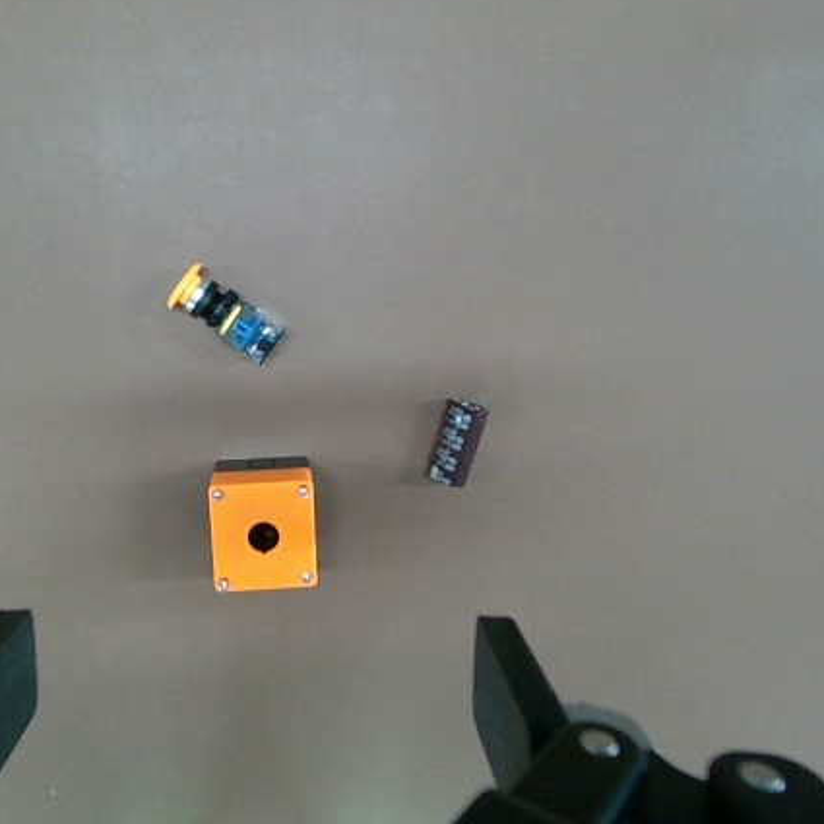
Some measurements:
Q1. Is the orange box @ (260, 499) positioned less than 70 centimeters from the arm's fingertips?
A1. yep

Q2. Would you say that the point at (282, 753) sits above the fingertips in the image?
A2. nope

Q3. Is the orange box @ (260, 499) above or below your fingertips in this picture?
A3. above

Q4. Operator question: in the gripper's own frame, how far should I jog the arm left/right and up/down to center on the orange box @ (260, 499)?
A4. left 2.1 centimeters, down 7.5 centimeters

